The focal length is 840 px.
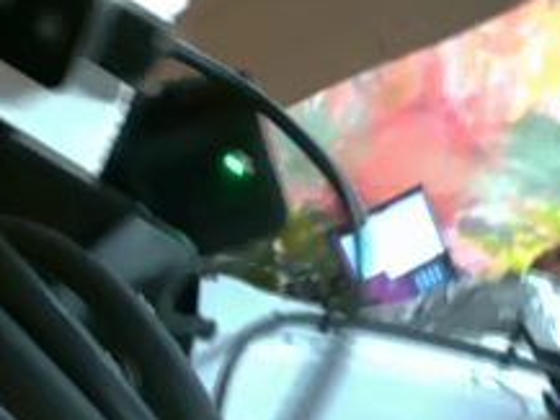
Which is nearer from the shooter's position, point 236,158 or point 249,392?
point 236,158

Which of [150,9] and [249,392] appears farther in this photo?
[249,392]

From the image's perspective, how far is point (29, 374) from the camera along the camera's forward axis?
0.07 metres

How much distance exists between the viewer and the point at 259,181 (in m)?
0.32

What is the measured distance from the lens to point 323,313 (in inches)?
15.64

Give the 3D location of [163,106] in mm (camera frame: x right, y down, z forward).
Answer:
(-45, -39, 322)

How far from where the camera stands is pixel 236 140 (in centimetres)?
31.9

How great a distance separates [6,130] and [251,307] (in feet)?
0.53

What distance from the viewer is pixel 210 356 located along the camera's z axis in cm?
36.4

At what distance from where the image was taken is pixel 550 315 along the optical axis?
46.8 centimetres

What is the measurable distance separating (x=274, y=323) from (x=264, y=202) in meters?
0.08

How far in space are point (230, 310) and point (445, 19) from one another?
0.59 metres

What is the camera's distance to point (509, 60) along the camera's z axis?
2.55 m

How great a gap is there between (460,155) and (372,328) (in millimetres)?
2353

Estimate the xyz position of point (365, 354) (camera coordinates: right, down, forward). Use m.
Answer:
(0.039, 0.067, 0.383)

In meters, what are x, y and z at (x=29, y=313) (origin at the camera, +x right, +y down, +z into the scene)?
(-0.022, 0.009, 0.073)

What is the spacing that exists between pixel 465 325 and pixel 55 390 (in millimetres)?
401

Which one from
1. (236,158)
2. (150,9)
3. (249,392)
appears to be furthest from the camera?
(249,392)

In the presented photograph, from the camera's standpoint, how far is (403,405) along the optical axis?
0.39 metres

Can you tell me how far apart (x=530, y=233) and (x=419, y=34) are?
6.859 feet

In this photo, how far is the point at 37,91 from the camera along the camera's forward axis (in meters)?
0.26

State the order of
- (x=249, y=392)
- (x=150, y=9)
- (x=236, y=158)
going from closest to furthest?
(x=150, y=9), (x=236, y=158), (x=249, y=392)

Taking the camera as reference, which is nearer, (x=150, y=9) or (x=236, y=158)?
(x=150, y=9)
